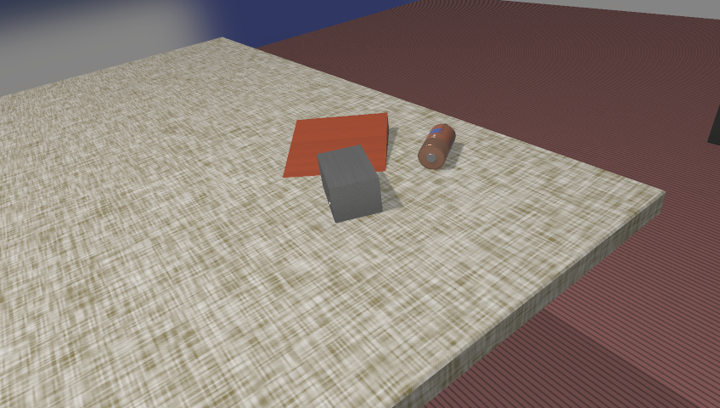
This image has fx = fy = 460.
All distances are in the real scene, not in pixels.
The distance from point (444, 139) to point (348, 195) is 153 millimeters.
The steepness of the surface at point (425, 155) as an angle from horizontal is 87 degrees.
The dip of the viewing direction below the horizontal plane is 34 degrees.
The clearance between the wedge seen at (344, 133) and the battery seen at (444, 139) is 42 millimeters.
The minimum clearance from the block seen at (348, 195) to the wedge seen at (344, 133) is 9 millimeters.
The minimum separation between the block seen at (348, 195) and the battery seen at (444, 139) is 65 millimeters.
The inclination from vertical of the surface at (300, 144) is 77 degrees.
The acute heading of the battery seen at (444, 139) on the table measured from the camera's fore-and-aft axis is 26 degrees.
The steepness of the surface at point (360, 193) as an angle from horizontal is 90 degrees.
